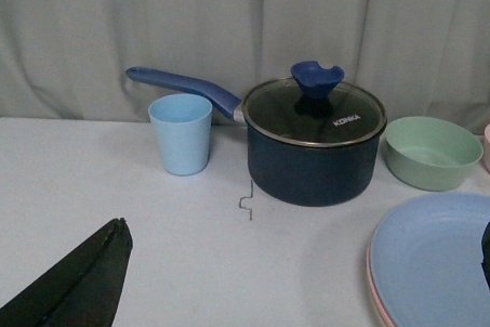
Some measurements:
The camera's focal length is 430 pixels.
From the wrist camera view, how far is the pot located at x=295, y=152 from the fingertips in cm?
35.8 centimeters
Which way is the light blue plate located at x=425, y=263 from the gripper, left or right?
right
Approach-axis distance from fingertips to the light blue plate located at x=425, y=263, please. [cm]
21.8 centimeters
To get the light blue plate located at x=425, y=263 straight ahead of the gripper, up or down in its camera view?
down
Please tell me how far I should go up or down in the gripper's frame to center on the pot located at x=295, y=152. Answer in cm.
down: 17.8 centimeters
